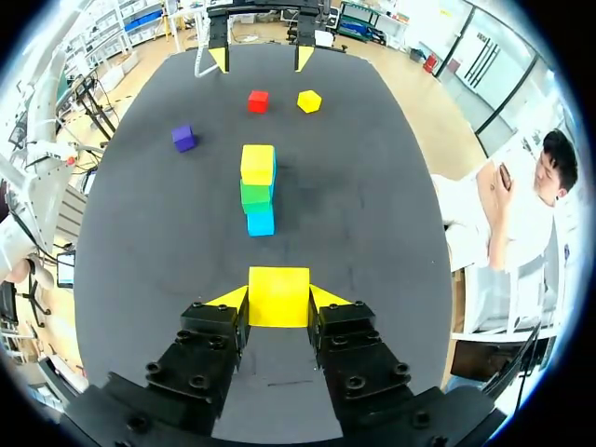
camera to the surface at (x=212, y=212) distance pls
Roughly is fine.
25 cm
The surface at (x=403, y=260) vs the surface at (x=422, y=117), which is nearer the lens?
The surface at (x=403, y=260)
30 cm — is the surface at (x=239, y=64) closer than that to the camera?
No
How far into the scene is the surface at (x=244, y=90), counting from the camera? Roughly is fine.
34 cm
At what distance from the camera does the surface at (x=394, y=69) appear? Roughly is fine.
203 cm
